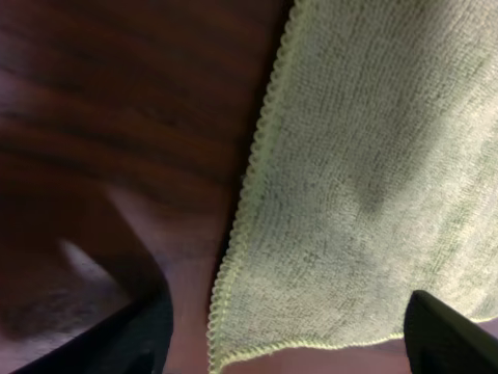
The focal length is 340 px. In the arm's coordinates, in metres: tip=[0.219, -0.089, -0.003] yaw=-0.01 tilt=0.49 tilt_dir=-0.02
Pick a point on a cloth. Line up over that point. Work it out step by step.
Cloth: pixel (430, 180)
Going straight down, the gripper lands at: (259, 277)
Offset right in the image ~ 0.071 m
Offset up in the image ~ 0.019 m
Image right, in the arm's axes = (cos(yaw), sin(yaw)) = (cos(-0.01), sin(-0.01)) = (1.000, -0.010)
Image up, in the arm's axes = (-sin(yaw), cos(yaw)) = (0.010, 1.000)
Move = offset right * image right + offset up * image up = 0.071 * (1.000, -0.010) + 0.019 * (0.010, 1.000) = (0.071, 0.018) m
New position = tip + move = (0.219, -0.089) + (0.071, 0.018) = (0.290, -0.071) m
Length of the move = sqrt(0.071**2 + 0.018**2) = 0.073 m
Lined up before the move (within 0.02 m)? 0.073 >= 0.02, so no
